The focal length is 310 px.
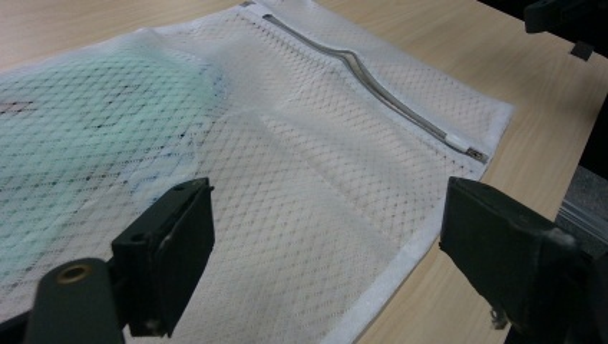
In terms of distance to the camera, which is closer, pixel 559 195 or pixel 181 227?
pixel 181 227

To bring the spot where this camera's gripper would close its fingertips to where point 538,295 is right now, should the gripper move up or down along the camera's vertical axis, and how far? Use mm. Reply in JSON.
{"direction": "down", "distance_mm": 19}

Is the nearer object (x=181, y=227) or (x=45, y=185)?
(x=181, y=227)

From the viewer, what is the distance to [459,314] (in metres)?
0.172

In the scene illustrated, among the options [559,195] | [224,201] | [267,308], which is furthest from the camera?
[559,195]

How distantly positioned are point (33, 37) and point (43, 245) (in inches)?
8.02

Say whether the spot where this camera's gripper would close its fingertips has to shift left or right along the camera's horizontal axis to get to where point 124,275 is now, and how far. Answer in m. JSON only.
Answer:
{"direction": "left", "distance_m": 0.048}

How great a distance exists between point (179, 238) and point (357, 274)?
126 millimetres

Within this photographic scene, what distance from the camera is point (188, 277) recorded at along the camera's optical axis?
8.0cm

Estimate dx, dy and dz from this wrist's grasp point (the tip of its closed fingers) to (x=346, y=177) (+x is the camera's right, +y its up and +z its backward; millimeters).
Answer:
(20, 4, -105)

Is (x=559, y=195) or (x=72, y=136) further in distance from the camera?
(x=559, y=195)

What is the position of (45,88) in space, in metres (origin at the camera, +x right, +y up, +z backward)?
(-0.182, 0.059, -0.216)

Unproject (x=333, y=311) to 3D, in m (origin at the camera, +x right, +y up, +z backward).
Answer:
(0.015, -0.073, -0.162)

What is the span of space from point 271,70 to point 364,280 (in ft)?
0.646

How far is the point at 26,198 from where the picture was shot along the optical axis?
173 mm

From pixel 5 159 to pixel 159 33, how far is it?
16.8cm

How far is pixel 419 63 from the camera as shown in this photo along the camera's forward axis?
329mm

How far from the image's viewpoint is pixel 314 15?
0.360 meters

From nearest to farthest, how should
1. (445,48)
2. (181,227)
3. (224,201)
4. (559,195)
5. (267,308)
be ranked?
(181,227) < (267,308) < (224,201) < (559,195) < (445,48)

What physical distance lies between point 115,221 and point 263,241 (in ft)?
0.276

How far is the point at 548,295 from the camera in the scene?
65 mm

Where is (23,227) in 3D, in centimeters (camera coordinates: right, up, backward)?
(-14.9, -2.9, -16.4)

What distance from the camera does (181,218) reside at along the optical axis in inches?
3.04

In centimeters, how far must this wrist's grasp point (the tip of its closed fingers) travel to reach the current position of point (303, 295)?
7.8

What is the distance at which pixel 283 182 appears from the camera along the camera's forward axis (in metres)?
0.207

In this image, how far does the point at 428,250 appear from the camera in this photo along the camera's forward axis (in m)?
0.193

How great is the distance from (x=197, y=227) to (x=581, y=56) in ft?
1.673
